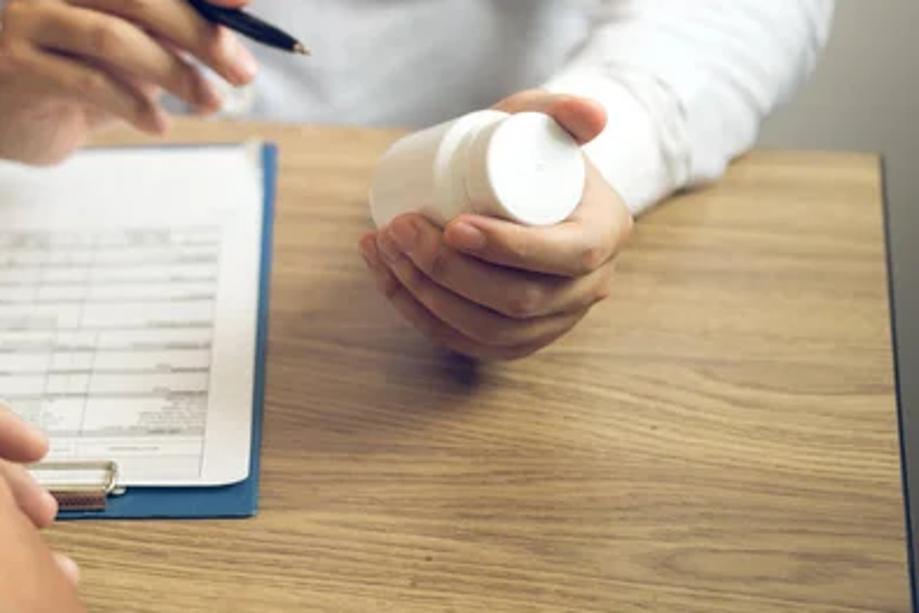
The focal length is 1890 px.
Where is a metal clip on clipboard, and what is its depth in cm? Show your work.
Position in the image: (78, 483)
Endpoints: (29, 471), (122, 490)
Apparent size = sqrt((122 - 29)**2 + (490 - 471)**2) = 95 px
Real size ~ 3.7 cm
Distance from the camera = focal length * real size / apparent size = 1890 * 3.7 / 95 = 73.6 cm
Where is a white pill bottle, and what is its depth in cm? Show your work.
Position in the image: (482, 171)
Endpoints: (375, 178), (585, 164)
Apparent size = sqrt((585 - 375)**2 + (178 - 164)**2) = 210 px
Real size ~ 8.1 cm
Distance from the camera = focal length * real size / apparent size = 1890 * 8.1 / 210 = 72.9 cm
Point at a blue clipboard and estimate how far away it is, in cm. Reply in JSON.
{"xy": [118, 504], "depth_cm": 73.9}
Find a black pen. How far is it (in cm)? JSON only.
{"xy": [246, 24], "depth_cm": 82.8}
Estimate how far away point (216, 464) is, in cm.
75.0
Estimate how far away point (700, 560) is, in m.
0.705
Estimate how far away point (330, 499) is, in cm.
73.6
